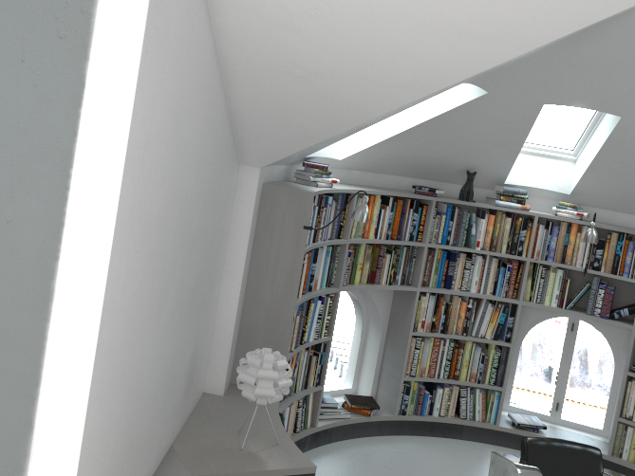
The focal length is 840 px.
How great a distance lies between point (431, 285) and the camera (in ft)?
23.7

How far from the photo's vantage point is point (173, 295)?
3.84m

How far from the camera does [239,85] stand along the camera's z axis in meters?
4.13

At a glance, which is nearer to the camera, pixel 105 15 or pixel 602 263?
pixel 105 15

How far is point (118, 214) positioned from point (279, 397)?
228 cm

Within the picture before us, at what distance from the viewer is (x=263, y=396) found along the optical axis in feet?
15.2

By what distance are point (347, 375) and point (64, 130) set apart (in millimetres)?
15577

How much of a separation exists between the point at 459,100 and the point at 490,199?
59.3 inches

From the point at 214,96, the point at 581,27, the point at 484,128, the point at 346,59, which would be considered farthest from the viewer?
the point at 484,128

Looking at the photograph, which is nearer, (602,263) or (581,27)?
(581,27)

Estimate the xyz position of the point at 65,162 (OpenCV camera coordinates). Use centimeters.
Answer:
(-80, -24, 264)

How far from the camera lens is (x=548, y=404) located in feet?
105

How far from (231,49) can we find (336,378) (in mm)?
25688

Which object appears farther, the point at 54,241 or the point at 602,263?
the point at 602,263

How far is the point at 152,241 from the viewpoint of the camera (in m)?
3.22

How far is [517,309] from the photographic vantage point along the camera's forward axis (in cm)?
730

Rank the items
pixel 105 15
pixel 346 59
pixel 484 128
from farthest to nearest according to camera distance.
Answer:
pixel 484 128 > pixel 346 59 > pixel 105 15

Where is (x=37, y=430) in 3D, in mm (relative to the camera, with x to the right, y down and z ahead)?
(-907, 620, 2765)

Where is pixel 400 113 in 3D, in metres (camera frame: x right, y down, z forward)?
(0.62, -0.94, 6.26)

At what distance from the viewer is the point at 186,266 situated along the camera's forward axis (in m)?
4.04

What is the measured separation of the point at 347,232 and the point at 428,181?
125 centimetres

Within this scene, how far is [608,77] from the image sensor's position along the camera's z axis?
5850 mm

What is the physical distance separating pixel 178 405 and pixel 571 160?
432 centimetres
